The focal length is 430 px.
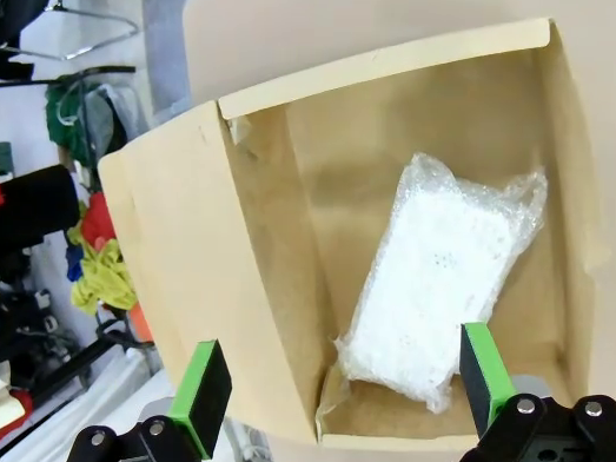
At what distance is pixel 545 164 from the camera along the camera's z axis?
0.249 metres

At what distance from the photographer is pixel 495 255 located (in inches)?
9.00

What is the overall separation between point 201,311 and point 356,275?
0.122m

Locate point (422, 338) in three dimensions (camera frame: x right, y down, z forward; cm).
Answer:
(7.2, 6.9, 26.0)

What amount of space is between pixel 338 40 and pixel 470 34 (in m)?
0.130

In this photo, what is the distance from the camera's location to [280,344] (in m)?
0.265

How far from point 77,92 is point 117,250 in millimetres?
595

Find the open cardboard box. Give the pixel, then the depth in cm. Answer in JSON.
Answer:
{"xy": [217, 275], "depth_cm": 28.4}

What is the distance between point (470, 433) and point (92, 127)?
57.10 inches

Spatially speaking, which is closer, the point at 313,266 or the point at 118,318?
the point at 313,266

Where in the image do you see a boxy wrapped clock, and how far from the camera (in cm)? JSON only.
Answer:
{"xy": [434, 279], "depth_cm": 24.6}

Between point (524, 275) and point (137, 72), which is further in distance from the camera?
point (137, 72)

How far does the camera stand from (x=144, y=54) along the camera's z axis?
1.398 metres

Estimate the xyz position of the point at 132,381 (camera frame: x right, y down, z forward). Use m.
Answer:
(-0.778, 0.658, 1.699)

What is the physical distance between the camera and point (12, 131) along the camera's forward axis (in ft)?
6.125

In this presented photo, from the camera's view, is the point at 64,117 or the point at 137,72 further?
the point at 137,72

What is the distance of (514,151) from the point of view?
0.255 m

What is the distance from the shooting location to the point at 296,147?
0.311 metres

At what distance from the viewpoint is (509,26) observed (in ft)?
0.528
